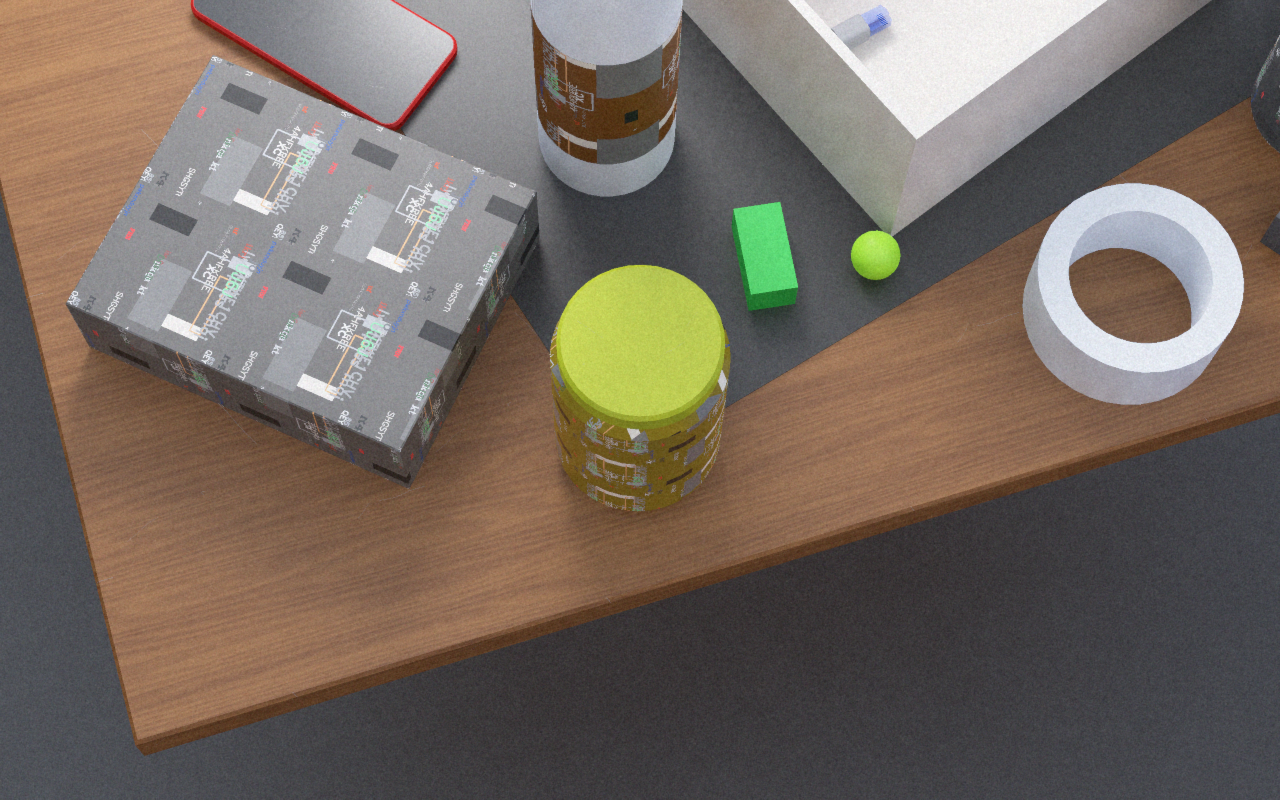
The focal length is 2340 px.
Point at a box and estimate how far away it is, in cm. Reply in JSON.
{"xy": [308, 269], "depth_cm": 121.1}
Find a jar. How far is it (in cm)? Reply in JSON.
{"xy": [639, 387], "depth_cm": 111.1}
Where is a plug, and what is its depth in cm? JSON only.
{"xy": [862, 26], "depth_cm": 131.5}
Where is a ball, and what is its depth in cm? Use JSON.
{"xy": [875, 255], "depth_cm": 125.7}
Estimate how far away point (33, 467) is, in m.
1.919
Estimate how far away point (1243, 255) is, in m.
1.288
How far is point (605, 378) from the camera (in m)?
1.112
